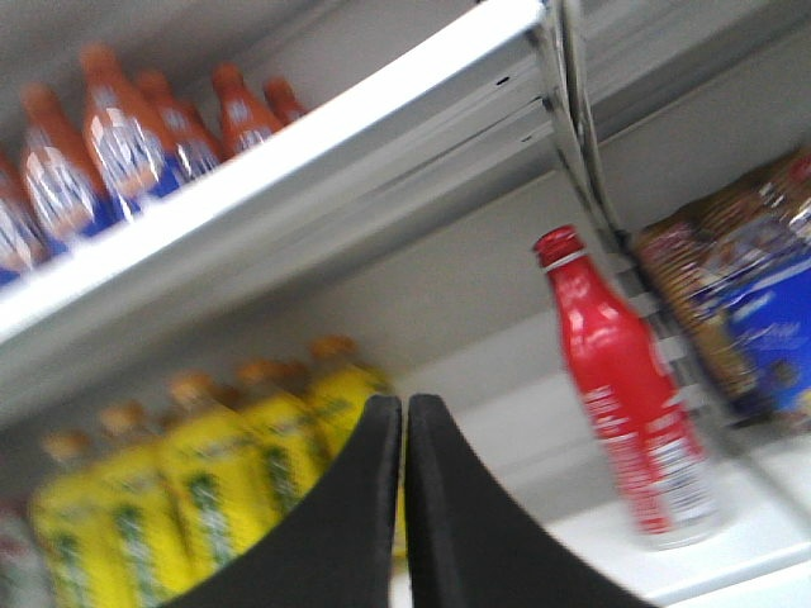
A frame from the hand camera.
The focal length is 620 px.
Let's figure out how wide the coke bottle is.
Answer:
51mm
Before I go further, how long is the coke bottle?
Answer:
180mm
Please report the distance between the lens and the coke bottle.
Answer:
361mm
